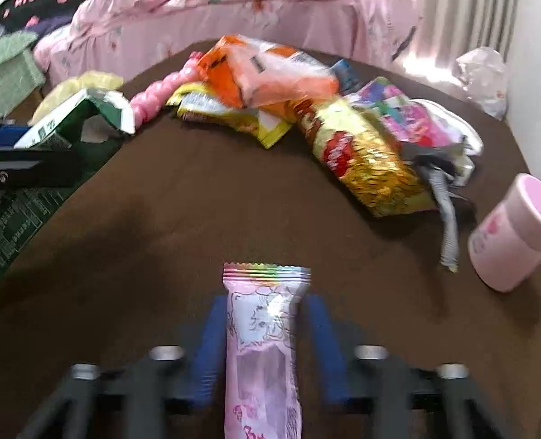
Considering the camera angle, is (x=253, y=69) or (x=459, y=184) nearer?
(x=459, y=184)

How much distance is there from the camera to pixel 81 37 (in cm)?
74.9

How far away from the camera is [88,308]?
5.14 inches

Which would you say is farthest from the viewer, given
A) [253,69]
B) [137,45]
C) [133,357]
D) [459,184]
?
[137,45]

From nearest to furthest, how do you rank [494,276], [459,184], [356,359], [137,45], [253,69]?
[356,359]
[494,276]
[459,184]
[253,69]
[137,45]

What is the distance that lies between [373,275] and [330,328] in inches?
2.60

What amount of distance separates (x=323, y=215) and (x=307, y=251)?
3.0 cm

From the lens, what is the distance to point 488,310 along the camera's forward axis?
13.2 cm

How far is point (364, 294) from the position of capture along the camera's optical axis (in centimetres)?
14.2

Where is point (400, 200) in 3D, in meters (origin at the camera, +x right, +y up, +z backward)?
(0.079, 0.012, -0.157)

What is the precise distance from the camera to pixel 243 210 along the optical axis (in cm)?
17.8

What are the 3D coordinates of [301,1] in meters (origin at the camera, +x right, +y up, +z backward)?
(0.057, 0.401, -0.398)

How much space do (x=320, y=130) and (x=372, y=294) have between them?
0.393 feet

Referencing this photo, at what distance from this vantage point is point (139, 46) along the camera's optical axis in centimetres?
66.2

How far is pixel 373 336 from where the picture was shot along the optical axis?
12.7 cm

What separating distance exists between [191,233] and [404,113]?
7.36 inches

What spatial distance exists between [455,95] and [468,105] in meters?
1.517

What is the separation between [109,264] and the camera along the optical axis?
0.149 meters

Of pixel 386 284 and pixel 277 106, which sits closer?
pixel 386 284

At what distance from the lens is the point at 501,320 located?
12.6 cm

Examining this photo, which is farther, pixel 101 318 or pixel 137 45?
pixel 137 45

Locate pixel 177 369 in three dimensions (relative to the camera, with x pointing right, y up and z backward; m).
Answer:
(-0.026, -0.042, -0.068)

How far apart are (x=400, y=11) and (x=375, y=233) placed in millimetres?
1027
